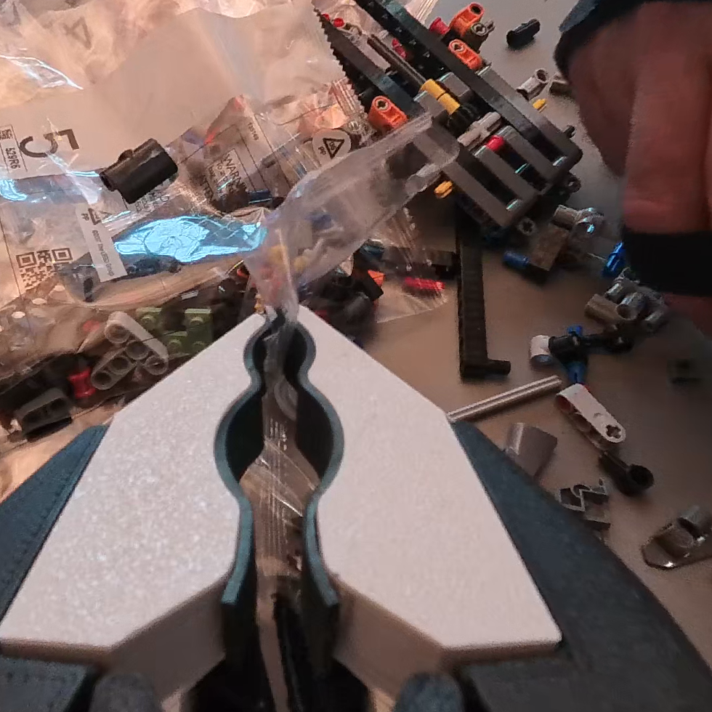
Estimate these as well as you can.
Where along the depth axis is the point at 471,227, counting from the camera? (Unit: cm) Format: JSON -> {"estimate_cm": 23.7}
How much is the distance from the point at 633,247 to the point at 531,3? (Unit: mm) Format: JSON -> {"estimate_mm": 213}
